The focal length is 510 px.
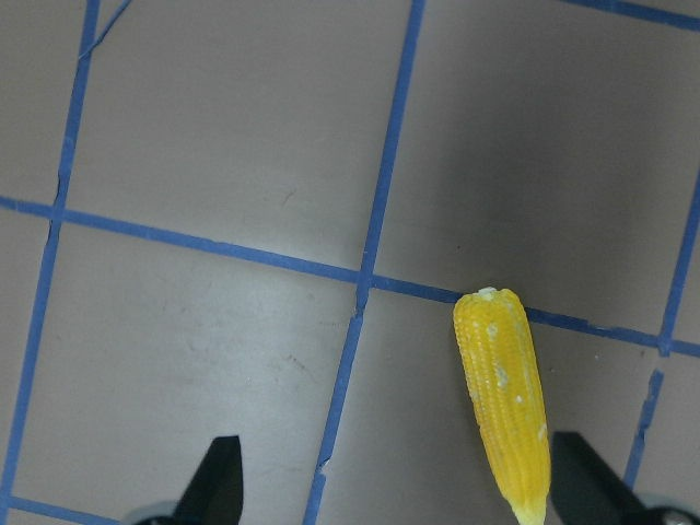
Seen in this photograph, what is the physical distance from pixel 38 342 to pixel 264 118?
0.24 metres

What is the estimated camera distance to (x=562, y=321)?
39.2 cm

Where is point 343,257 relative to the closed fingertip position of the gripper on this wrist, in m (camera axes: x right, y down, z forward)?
(-0.019, -0.063, 0.227)

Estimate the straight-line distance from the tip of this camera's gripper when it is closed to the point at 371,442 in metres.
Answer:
0.25

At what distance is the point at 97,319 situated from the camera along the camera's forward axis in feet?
1.28

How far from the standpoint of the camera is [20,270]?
15.25 inches

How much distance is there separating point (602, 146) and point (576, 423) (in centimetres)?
21.5

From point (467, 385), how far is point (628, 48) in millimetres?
280

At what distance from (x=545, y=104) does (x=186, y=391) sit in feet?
1.15

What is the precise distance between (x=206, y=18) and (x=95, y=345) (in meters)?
0.26

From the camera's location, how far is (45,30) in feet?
1.23

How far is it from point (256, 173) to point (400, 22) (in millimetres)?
154

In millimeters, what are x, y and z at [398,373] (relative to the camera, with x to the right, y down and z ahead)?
(36, 85, 395)

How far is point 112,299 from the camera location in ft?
1.28

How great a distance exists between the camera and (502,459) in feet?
1.19

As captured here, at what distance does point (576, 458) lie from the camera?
0.13 meters

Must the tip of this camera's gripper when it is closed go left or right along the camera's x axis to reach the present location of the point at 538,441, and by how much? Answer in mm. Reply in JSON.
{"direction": "right", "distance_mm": 119}

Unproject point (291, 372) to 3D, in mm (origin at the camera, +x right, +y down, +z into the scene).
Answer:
(-48, 84, 394)

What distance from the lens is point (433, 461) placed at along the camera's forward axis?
40.1 centimetres

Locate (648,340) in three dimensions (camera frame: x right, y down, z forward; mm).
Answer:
(229, 59, 393)

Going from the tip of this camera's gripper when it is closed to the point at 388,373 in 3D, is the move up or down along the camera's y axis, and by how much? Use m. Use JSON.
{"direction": "down", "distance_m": 0.027}

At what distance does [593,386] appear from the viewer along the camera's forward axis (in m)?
0.40
